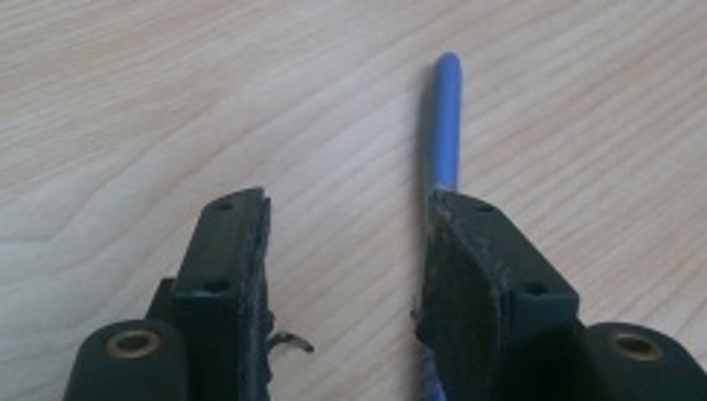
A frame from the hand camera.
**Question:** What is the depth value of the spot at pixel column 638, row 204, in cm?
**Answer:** Estimated at 20.4 cm.

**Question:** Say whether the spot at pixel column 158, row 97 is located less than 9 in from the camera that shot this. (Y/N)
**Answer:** Y

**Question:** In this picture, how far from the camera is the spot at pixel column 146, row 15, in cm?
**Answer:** It's 19.3 cm away.

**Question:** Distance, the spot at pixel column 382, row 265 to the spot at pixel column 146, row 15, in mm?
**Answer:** Roughly 106 mm.

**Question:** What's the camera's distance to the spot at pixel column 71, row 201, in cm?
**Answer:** Roughly 16.2 cm from the viewpoint.

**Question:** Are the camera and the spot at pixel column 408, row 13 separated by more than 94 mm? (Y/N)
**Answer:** Y

